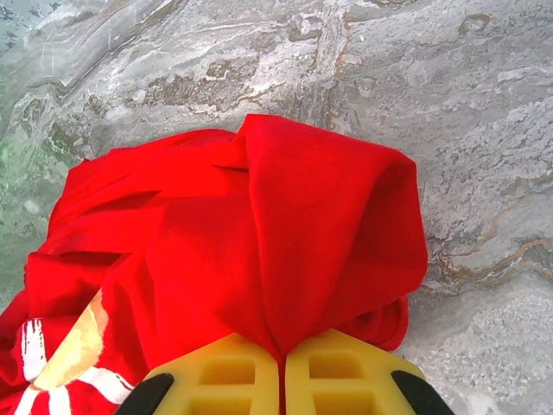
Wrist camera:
Q: So how far away from us is pixel <521, 67> in this picture? [centimeters]
A: 16.6cm.
Q: How far away does pixel <176, 35> sit from the point where this was shot? [centimeters]
A: 29.9cm.
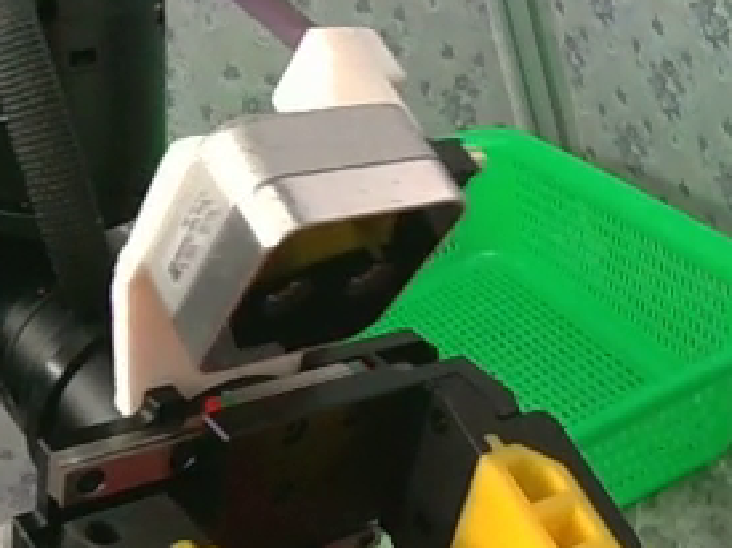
Q: So how far away from us is pixel <387, 517> in this picture? [centimeters]
A: 23.5cm.
Q: How far away does pixel <576, 150> sit from the point where this was shot? [centimeters]
A: 92.1cm.
